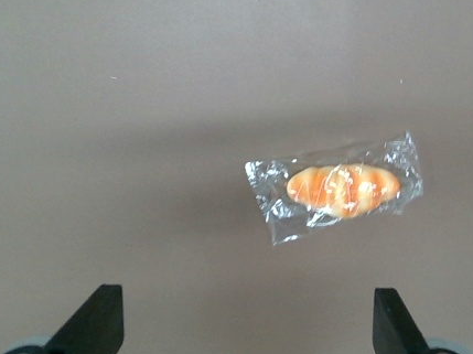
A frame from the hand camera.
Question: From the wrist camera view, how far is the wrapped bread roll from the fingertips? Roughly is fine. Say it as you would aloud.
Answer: thirty-five centimetres

